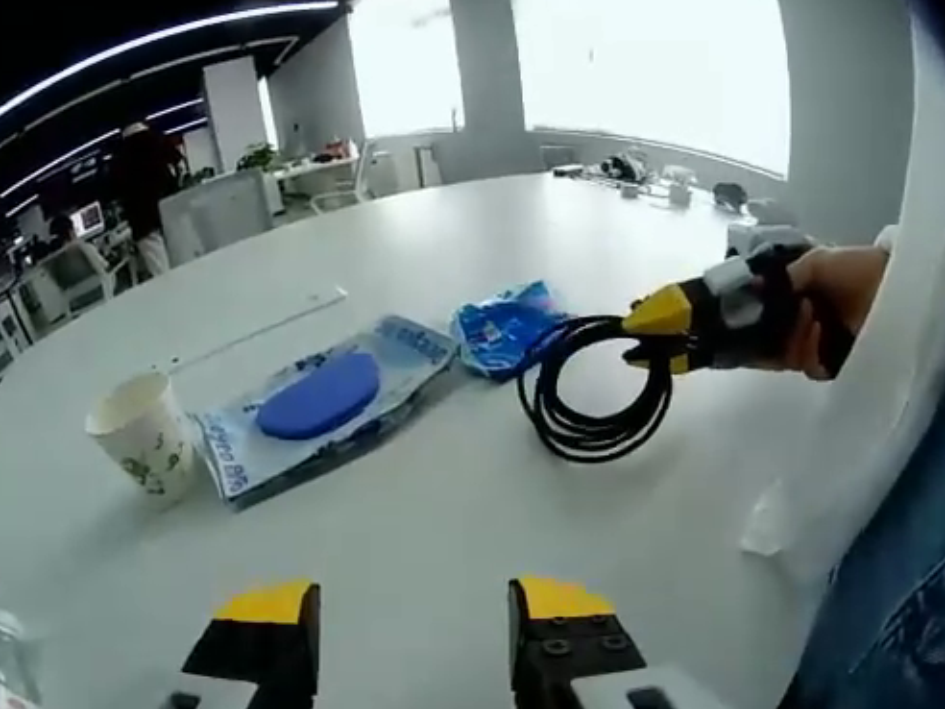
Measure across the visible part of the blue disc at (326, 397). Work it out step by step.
Real span ≈ 10.3 cm
Endpoints: (270, 433), (377, 366)
Span in pixels = √((377 - 270)² + (433 - 366)²) = 126 px
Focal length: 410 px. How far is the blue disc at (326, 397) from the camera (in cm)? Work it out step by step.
Depth = focal length · real span / span in pixels = 410 · 10.3 / 126 = 33.5 cm
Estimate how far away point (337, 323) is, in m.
0.445
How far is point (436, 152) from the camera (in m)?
2.846
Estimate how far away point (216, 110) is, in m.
3.995
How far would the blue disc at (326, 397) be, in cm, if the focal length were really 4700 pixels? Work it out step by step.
Depth = focal length · real span / span in pixels = 4700 · 10.3 / 126 = 384.2 cm
